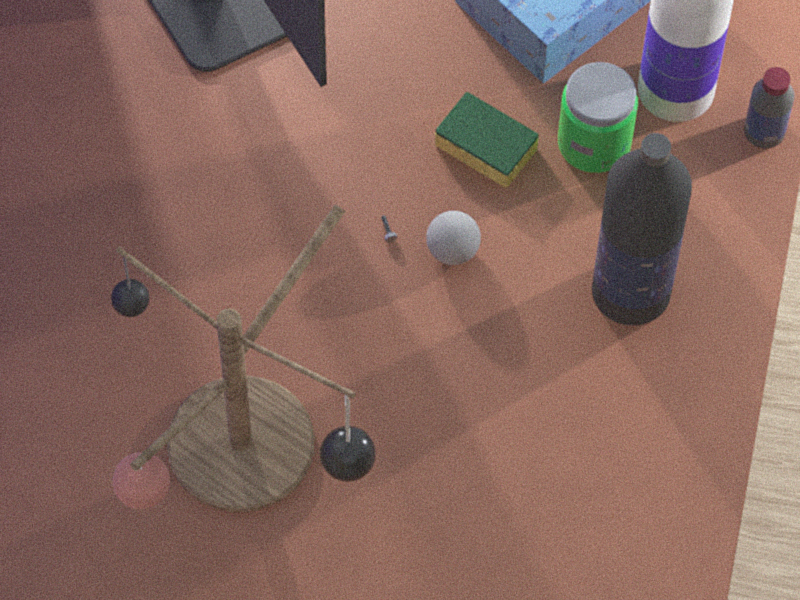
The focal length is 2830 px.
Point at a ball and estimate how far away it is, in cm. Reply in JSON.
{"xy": [453, 238], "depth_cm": 308.5}
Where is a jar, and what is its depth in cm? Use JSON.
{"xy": [597, 117], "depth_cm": 309.2}
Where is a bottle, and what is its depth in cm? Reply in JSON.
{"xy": [769, 109], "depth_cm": 313.6}
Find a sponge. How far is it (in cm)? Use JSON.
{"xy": [486, 139], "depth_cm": 317.1}
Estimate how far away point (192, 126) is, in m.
3.214
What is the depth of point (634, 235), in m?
2.925
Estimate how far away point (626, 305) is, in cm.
306.0
